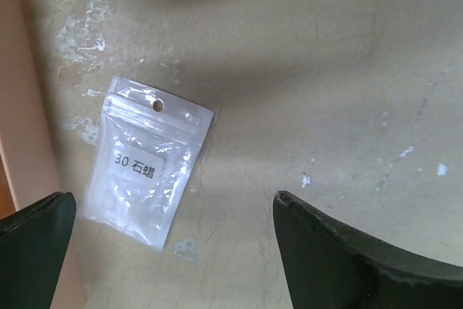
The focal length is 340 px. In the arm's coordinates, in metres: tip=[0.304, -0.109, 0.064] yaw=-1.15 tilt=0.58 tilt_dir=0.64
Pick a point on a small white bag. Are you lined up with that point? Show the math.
Small white bag: pixel (153, 126)
Going straight down, the gripper lands at: (186, 166)
Offset right in the image ≈ -0.019 m
Offset up in the image ≈ 0.022 m
Image right, in the arm's axes = (cos(yaw), sin(yaw)) = (cos(-1.15), sin(-1.15)) = (0.408, -0.913)
Image up, in the arm's axes = (-sin(yaw), cos(yaw)) = (0.913, 0.408)
Move = offset right × image right + offset up × image up = -0.019 × (0.408, -0.913) + 0.022 × (0.913, 0.408) = (0.012, 0.026) m
New position = tip + move = (0.304, -0.109) + (0.012, 0.026) = (0.316, -0.083) m
Distance to move = √(0.012² + 0.026²) = 0.029 m
Lined up (within 0.02 m)? 0.029 ≥ 0.02, so no
